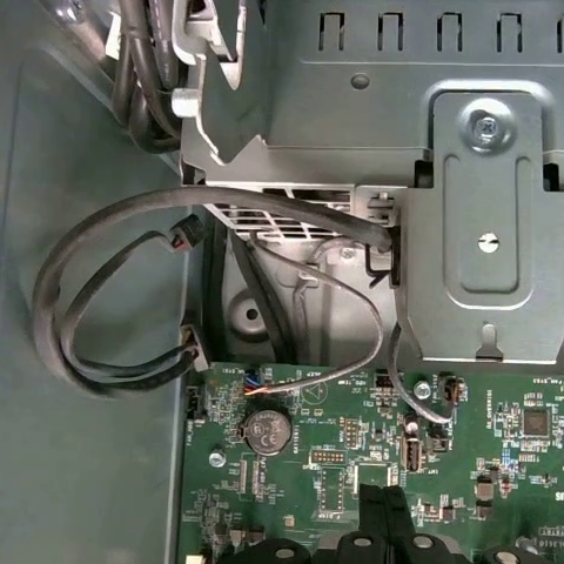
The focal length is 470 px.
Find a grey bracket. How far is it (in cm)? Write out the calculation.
Pixel: (484, 293)
Endpoints: (482, 93), (482, 358)
Size in pixels = 358 - 93 = 265 px
Real size ≈ 8.0 cm
Depth = focal length * real size / size in pixels = 470 * 8.0 / 265 = 14.2 cm
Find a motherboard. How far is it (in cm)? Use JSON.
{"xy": [534, 469], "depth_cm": 21.0}
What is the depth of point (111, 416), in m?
0.155
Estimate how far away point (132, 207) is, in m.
0.116
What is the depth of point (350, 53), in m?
0.145
